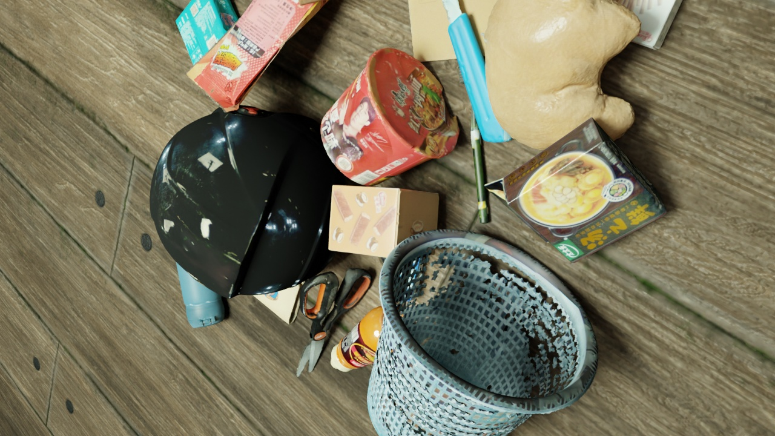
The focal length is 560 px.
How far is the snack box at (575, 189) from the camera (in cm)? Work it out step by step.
Edges: (485, 185), (665, 212)
Real size: about 17.7 cm
Size in pixels = sqrt((665 - 485)^2 + (212 - 185)^2) = 182 px
Depth = focal length * real size / size in pixels = 560 * 17.7 / 182 = 54.5 cm
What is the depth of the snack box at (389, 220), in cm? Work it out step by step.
Edges: (329, 220), (437, 227)
Real size: about 12.7 cm
Size in pixels = sqrt((437 - 329)^2 + (227 - 220)^2) = 108 px
Depth = focal length * real size / size in pixels = 560 * 12.7 / 108 = 65.9 cm
